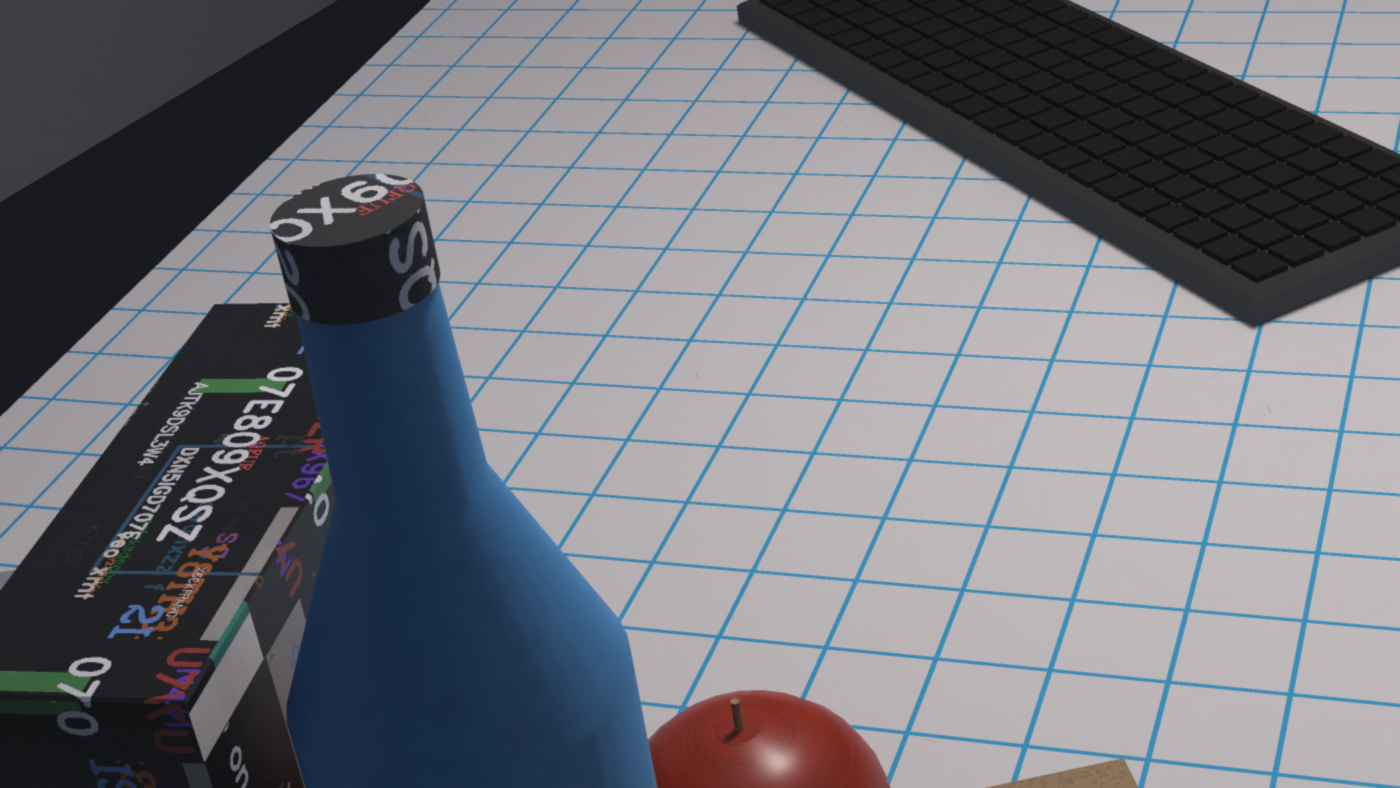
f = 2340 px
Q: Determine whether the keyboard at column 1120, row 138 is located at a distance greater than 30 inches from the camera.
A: yep
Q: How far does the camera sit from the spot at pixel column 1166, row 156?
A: 41.2 inches
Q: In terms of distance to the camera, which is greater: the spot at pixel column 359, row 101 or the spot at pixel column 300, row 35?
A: the spot at pixel column 300, row 35
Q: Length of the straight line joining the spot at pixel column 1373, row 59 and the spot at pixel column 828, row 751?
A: 24.7 inches
